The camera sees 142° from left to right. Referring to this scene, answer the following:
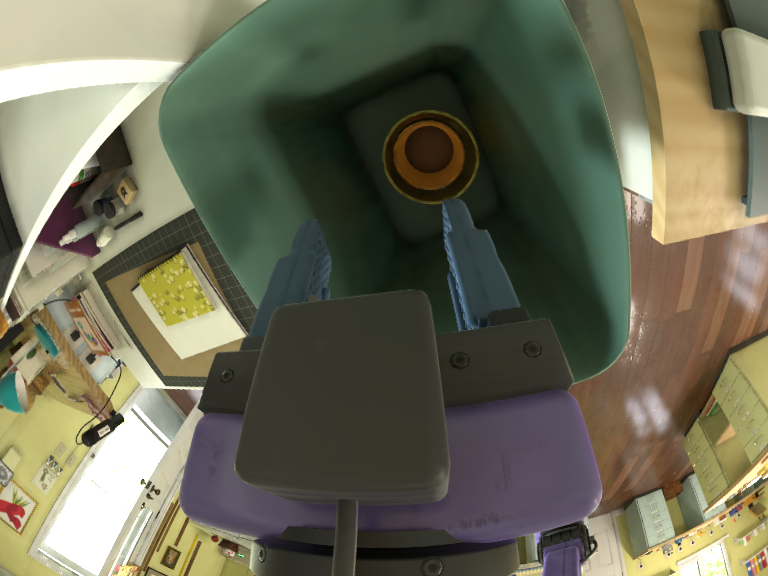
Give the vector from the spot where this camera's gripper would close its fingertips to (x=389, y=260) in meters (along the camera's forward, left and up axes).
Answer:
(0.263, -0.008, 0.009)

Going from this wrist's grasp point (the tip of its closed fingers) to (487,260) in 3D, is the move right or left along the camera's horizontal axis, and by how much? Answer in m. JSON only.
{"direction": "right", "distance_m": 0.037}

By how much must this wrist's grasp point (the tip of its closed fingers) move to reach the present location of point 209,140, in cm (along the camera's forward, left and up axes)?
(1.3, 11.7, 7.0)

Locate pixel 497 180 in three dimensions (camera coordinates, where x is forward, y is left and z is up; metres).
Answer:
(0.403, -0.161, 0.153)

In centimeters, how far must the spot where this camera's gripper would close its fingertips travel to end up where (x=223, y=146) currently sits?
13.4

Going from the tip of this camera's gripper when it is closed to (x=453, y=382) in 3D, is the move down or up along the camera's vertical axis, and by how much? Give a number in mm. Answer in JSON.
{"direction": "down", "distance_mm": 49}

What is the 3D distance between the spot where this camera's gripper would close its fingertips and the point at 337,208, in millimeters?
179

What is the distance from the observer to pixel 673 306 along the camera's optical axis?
48.06 inches

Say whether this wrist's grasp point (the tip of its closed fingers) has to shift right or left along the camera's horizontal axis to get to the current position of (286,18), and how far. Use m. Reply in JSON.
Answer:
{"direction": "left", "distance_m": 0.051}

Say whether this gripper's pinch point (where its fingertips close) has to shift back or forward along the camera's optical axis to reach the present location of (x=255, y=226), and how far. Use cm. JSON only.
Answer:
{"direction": "forward", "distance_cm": 4.1}

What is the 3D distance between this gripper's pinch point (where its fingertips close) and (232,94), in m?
0.153

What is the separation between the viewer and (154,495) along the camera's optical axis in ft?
5.107

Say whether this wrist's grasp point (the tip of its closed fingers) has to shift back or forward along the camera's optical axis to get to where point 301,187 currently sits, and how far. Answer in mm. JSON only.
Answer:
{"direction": "forward", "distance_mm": 108}

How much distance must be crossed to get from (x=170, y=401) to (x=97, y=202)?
275.1 centimetres

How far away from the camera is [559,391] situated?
5.8cm

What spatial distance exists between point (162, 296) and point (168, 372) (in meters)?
0.358

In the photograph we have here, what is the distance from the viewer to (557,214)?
0.727 ft

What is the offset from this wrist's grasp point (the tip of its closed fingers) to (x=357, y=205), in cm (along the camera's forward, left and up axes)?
(21.5, 3.2, 7.3)

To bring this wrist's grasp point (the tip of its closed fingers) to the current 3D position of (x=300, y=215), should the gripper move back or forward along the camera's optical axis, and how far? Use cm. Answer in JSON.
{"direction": "forward", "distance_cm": 9.6}

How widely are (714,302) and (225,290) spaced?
2461mm
